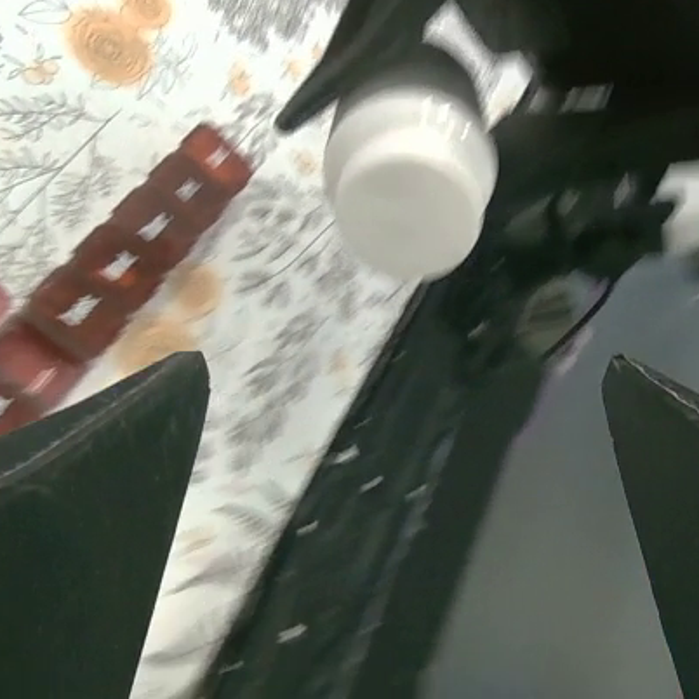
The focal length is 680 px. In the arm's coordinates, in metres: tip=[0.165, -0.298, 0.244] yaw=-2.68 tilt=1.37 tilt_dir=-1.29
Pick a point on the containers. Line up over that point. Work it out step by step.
Containers: pixel (105, 280)
Where the gripper would land: (82, 484)
Error right in the image ≈ -0.015 m, after correcting for the viewing angle (in raw pixels, the point is right of the landing spot)
Error up in the image ≈ 0.086 m
Image right, in the arm's axes = (cos(yaw), sin(yaw)) = (cos(-2.68), sin(-2.68)) = (-0.895, -0.445)
Image up, in the arm's axes = (-sin(yaw), cos(yaw)) = (0.445, -0.895)
Move = error right · image right + error up · image up = -0.015 · (-0.895, -0.445) + 0.086 · (0.445, -0.895) = (0.052, -0.070) m
Goal = tip + move = (0.165, -0.298) + (0.052, -0.070) = (0.217, -0.368) m
Length of the move = √(0.052² + (-0.070)²) = 0.087 m
Lined up to begin with (within 0.02 m)? 0.087 ≥ 0.02, so no
